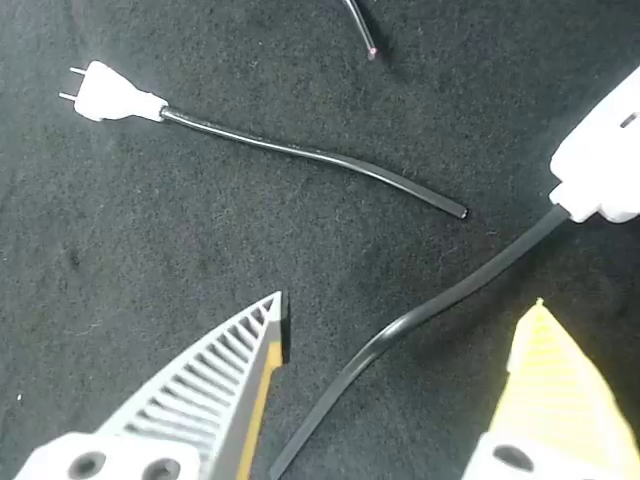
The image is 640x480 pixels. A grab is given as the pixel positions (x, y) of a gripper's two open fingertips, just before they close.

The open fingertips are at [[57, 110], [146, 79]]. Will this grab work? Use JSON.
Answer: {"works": false, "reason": "slips"}

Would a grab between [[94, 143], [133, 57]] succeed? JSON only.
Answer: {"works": true}

